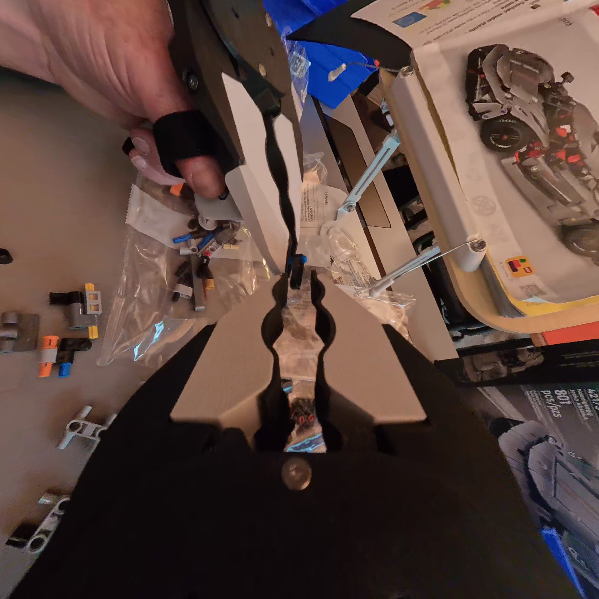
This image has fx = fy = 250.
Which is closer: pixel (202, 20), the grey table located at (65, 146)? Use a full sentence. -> Between pixel (202, 20) and the grey table located at (65, 146), the one that comes first in depth is pixel (202, 20).
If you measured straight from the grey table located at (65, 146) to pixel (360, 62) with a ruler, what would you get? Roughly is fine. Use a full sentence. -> Measured point to point, the grey table located at (65, 146) and pixel (360, 62) are 19 inches apart.
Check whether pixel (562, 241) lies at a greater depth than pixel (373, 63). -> No.
